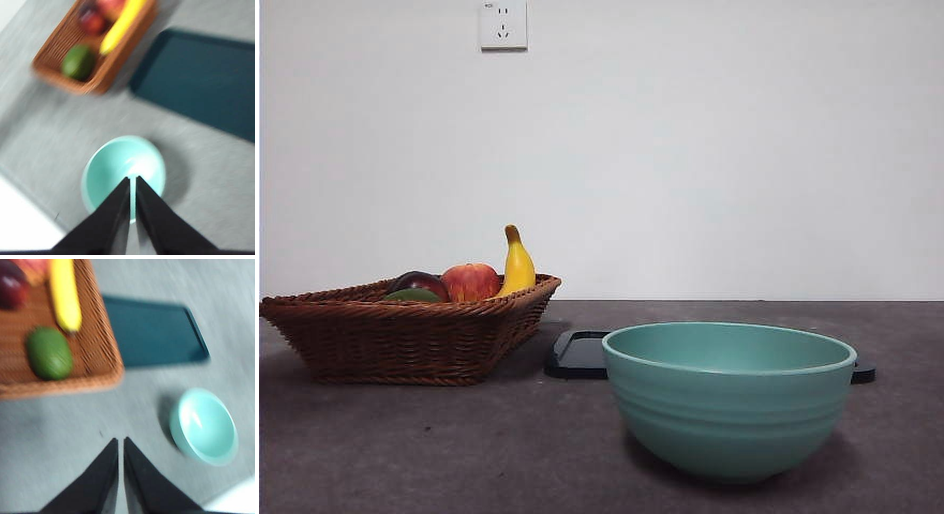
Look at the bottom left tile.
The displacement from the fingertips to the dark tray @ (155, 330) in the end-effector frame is 7.1 cm right, 0.3 cm up and 41.6 cm forward.
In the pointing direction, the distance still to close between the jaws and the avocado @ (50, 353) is 19.4 cm.
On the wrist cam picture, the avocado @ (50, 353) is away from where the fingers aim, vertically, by 0.4 cm up.
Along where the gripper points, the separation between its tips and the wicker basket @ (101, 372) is 24.2 cm.
